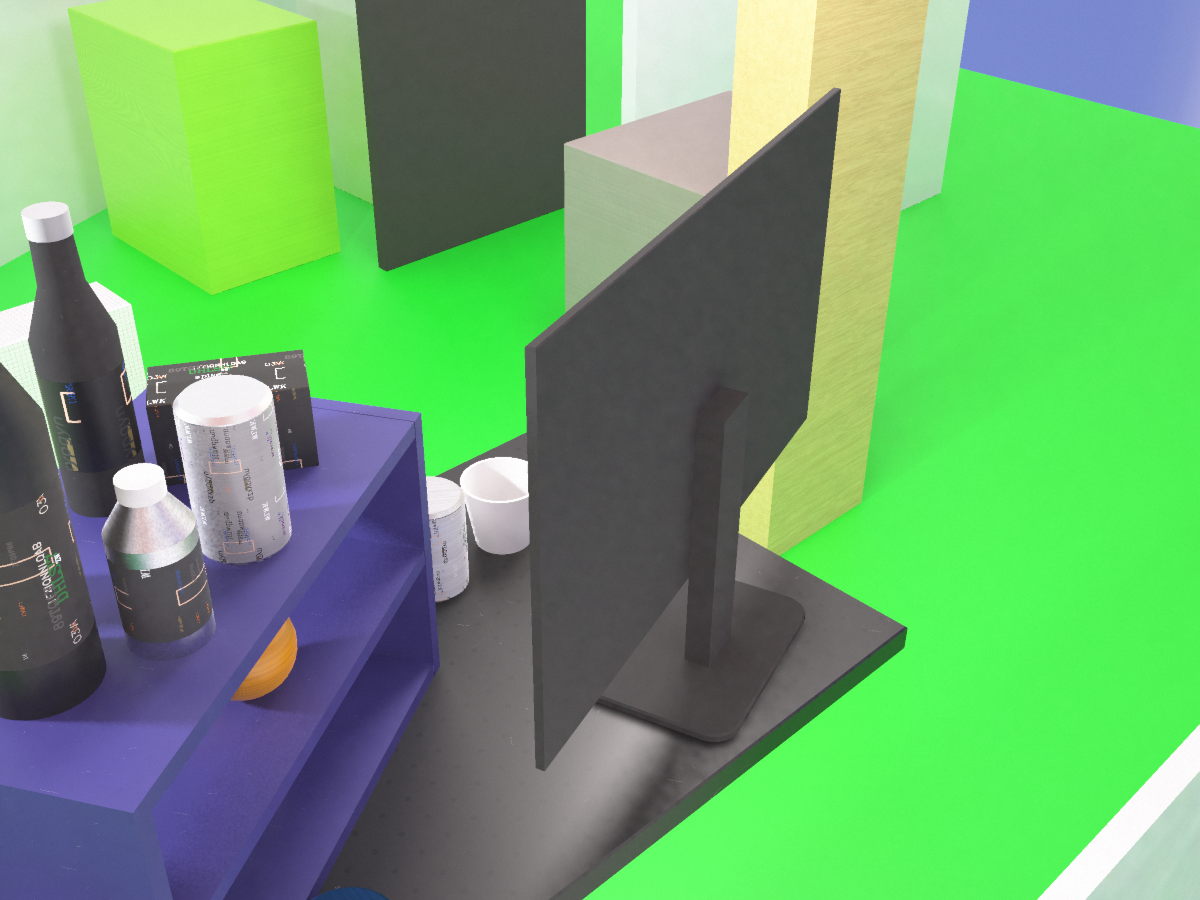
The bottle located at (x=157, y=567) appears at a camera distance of 831 millimetres.
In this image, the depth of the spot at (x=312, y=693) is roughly 1036 millimetres.
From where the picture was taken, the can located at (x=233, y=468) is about 907 millimetres away.
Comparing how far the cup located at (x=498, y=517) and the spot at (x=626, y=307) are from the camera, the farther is the cup located at (x=498, y=517).
